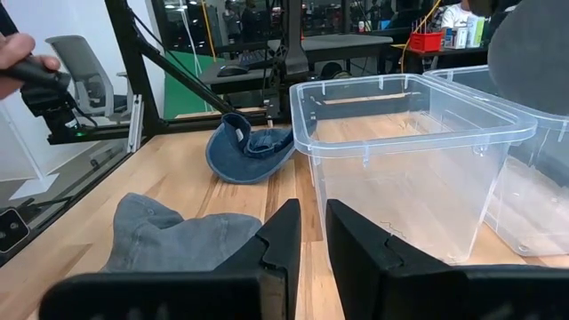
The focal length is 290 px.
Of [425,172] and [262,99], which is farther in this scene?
[262,99]

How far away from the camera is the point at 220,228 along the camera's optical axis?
283mm

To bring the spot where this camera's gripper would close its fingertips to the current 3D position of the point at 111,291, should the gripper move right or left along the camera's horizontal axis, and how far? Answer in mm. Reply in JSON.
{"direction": "left", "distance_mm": 32}

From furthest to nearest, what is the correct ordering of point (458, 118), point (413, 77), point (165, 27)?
point (165, 27)
point (413, 77)
point (458, 118)

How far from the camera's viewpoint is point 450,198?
0.800ft

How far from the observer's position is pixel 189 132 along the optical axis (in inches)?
29.86

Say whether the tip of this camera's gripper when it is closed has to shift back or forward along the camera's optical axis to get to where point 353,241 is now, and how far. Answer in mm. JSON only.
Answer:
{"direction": "back", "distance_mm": 36}

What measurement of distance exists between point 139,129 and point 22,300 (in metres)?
0.469

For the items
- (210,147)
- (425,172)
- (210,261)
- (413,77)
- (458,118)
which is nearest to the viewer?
(425,172)

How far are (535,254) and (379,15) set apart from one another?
3946 millimetres

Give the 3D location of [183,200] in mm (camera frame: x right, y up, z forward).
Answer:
(-165, -63, 447)

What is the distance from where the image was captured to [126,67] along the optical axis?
689mm

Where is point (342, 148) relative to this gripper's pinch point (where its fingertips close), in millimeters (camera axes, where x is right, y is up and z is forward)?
(27, 26, 95)

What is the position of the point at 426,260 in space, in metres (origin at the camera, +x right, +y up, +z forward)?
(0.029, -0.022, 0.061)

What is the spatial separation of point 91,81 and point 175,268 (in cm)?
317.2

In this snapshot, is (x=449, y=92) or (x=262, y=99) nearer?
(x=449, y=92)

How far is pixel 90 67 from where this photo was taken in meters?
2.658

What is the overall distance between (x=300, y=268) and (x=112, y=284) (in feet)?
0.936

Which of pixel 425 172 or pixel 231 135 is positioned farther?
pixel 231 135

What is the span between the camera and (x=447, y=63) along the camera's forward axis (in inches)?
97.10

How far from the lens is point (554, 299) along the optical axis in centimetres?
3.6

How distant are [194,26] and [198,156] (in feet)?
11.151

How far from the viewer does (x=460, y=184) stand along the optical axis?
0.774 feet

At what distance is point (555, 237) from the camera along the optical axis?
0.912ft

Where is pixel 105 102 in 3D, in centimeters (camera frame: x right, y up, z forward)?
(-181.2, 56.5, 280.4)

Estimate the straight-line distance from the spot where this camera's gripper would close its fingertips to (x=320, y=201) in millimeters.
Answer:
140

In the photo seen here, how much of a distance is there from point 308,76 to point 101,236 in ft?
1.718
